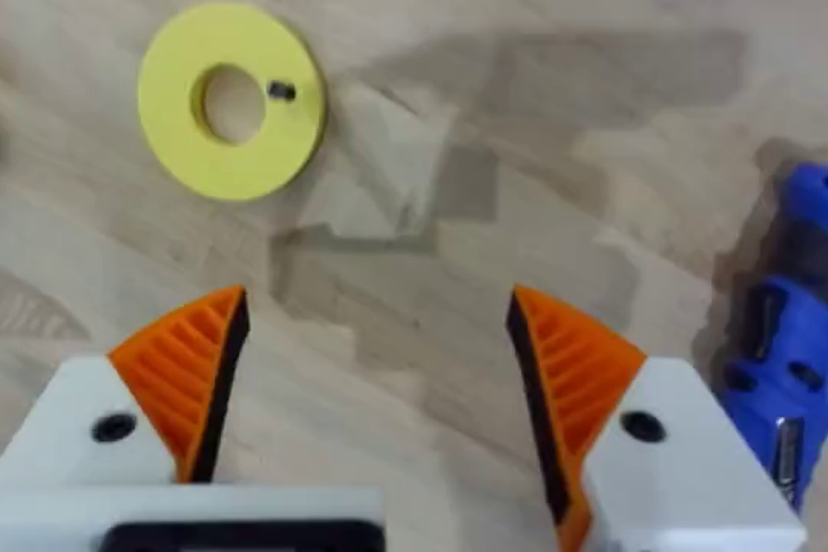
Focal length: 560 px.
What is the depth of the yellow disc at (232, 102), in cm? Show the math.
True size ≈ 8.8 cm
Edge pixels: (160, 31), (299, 169)
Size in the image = √((299 − 160)² + (169 − 31)²) = 196 px
Depth = focal length × true size ÷ size in the image = 560 × 8.8 ÷ 196 = 25.1 cm
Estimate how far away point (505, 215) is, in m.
0.281
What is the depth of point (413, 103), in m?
0.270
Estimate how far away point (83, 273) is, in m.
0.312
